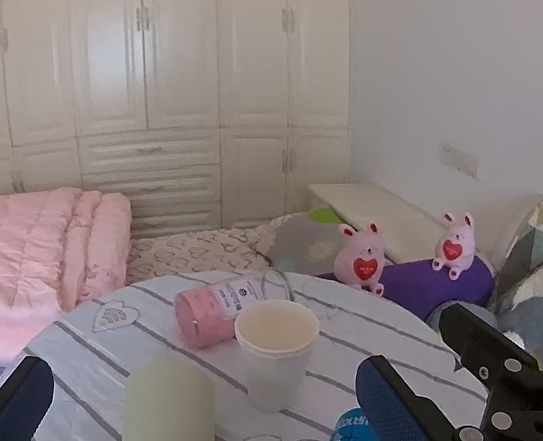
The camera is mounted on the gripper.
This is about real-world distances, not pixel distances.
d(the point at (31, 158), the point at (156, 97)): 77 cm
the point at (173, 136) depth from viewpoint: 189 cm
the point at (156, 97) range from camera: 179 cm
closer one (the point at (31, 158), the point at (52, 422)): The point at (52, 422)
